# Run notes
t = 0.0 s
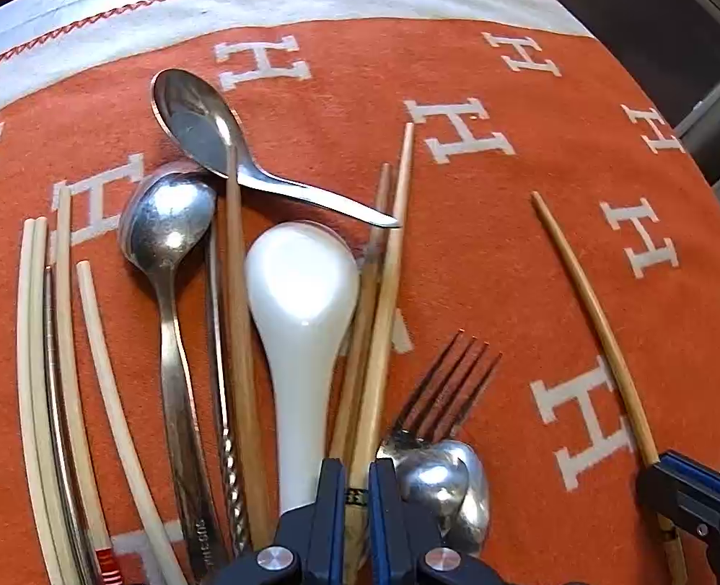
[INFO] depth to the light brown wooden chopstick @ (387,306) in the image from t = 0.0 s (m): 0.15
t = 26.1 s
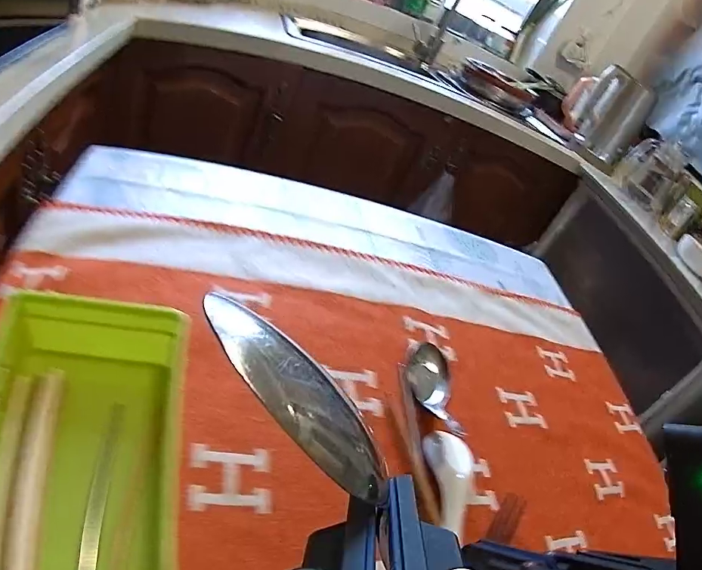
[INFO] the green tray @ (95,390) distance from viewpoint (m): 0.26
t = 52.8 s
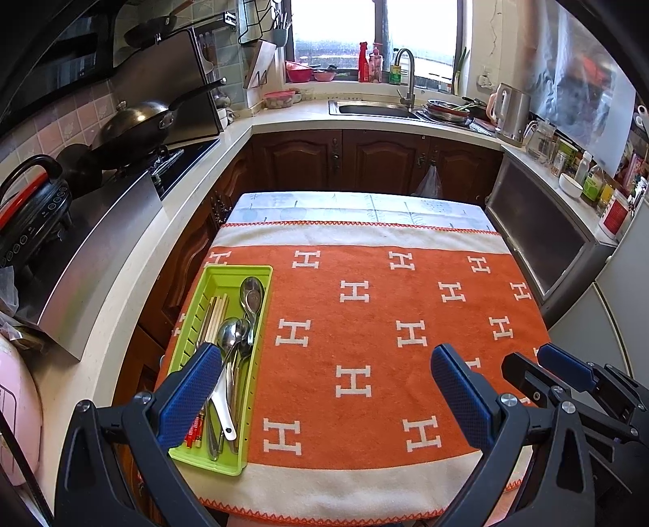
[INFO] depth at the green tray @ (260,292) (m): 0.37
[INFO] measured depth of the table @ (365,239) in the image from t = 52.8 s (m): 0.48
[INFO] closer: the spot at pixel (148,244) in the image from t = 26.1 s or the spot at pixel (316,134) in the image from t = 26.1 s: spot at pixel (148,244) in the image from t = 26.1 s
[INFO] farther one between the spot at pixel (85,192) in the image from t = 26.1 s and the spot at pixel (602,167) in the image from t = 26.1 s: spot at pixel (602,167) in the image from t = 26.1 s
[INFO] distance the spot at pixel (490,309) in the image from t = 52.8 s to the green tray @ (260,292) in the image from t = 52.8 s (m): 0.39
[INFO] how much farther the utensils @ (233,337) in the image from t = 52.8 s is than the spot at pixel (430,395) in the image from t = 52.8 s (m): 0.04
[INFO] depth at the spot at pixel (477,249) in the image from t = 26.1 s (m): 0.63
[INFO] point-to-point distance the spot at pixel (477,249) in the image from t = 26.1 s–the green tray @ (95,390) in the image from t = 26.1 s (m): 0.52
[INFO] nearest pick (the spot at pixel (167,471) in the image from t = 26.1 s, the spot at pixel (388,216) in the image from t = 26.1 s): spot at pixel (167,471) in the image from t = 26.1 s
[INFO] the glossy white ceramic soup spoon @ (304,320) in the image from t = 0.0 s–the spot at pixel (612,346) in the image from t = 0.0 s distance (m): 0.13
